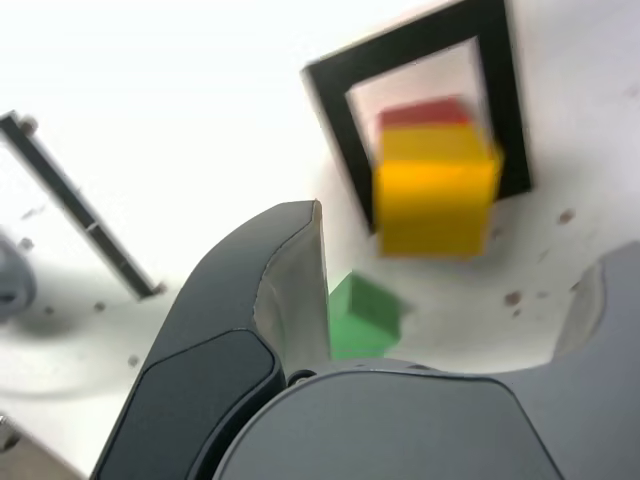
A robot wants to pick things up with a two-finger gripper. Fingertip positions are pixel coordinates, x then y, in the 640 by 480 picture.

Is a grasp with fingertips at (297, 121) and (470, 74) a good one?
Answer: No

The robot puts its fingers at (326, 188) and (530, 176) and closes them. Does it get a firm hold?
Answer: Yes

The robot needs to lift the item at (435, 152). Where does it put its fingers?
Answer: [[351, 178], [500, 178]]

